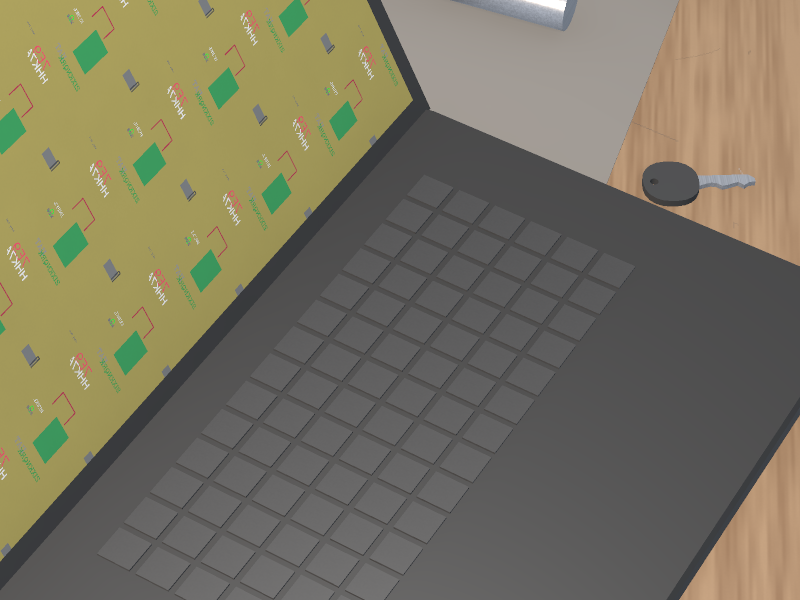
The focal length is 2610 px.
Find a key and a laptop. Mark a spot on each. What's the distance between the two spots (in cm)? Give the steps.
Key: at (684, 183), depth: about 123.3 cm
Laptop: at (347, 330), depth: about 114.8 cm
Difference across the image: about 17.2 cm
Depth difference = 123.3 - 114.8 = 8.5 cm
Straight-line distance = sqrt(difference across the image^2 + depth difference^2) = sqrt(17.2^2 + 8.5^2) = 19.2 cm
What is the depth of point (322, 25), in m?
1.191
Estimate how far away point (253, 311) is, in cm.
115.6
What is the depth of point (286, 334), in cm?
114.5
